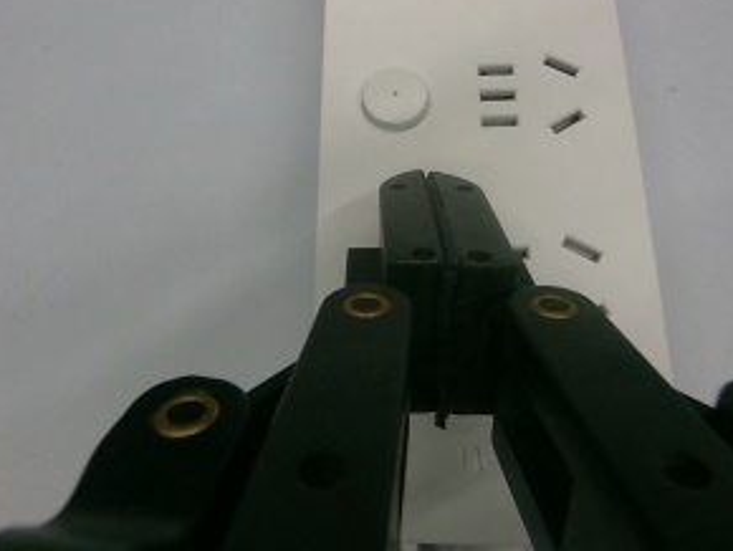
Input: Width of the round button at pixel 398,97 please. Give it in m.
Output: 0.015 m.
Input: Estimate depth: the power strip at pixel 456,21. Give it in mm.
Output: 131 mm.
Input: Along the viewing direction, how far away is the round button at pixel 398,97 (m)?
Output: 0.124 m.
